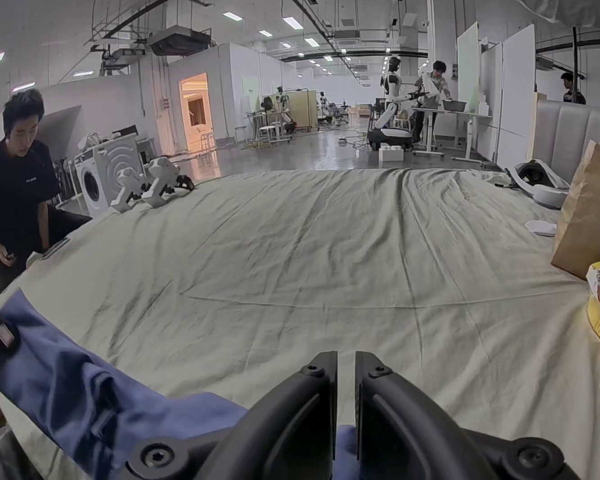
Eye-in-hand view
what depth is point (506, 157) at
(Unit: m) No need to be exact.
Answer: about 2.2 meters
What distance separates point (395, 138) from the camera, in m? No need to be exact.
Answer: about 3.5 meters
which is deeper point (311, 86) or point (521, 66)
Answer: point (311, 86)
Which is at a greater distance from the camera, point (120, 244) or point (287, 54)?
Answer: point (287, 54)
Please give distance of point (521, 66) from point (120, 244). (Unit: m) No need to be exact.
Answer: about 3.4 meters
